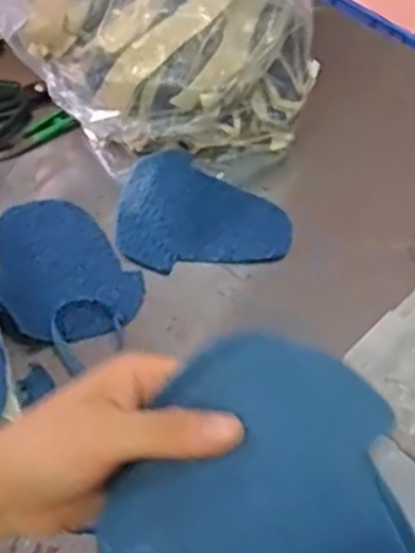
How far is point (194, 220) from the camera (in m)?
0.686
